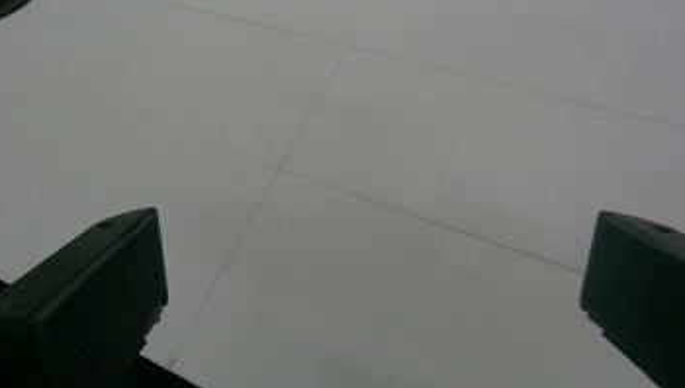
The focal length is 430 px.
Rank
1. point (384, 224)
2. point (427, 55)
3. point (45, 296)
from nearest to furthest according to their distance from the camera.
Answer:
point (45, 296) → point (384, 224) → point (427, 55)

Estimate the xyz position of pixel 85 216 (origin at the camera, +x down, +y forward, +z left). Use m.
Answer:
(0.012, 0.223, 0.138)

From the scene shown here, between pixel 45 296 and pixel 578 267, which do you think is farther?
pixel 578 267

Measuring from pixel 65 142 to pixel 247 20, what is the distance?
0.136 meters

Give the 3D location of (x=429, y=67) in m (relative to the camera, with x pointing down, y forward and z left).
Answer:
(-0.073, 0.248, -0.050)

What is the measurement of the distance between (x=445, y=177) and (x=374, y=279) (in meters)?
0.063

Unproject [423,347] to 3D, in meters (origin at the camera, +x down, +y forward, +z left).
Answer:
(0.065, 0.179, -0.034)

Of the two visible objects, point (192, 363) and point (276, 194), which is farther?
point (276, 194)

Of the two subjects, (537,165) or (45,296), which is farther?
(537,165)

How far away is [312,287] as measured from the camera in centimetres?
19.5

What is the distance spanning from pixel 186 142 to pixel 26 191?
0.095 meters

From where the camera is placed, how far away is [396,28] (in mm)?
265

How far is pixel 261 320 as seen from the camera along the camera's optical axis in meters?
0.190

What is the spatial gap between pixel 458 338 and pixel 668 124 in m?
0.154

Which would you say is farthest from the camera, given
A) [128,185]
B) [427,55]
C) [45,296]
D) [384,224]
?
[427,55]

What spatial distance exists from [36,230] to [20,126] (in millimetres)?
78

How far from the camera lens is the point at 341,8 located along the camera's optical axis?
0.277 metres

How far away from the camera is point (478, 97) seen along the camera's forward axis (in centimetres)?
23.5

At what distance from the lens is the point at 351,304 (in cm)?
19.0

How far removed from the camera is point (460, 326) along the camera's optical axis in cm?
18.1

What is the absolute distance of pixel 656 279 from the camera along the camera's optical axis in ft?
0.236

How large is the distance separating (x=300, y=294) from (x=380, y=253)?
42mm

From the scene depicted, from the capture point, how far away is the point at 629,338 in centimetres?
7.7
